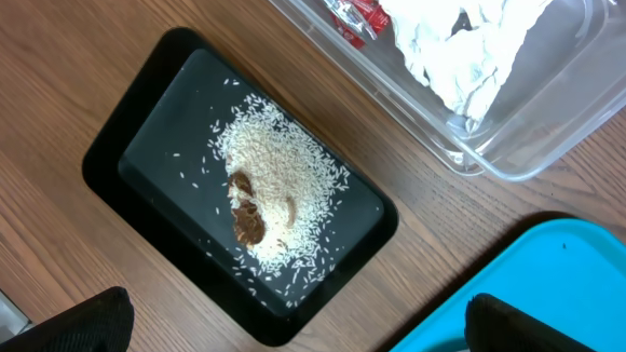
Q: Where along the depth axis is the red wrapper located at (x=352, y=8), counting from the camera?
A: 27.5cm
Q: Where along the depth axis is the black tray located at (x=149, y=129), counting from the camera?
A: 36.1cm
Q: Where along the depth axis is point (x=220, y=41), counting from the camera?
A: 34.1cm
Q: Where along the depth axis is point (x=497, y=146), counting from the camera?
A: 30.9cm
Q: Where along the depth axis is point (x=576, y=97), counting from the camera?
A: 27.0cm
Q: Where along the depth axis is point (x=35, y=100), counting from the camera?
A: 38.0cm
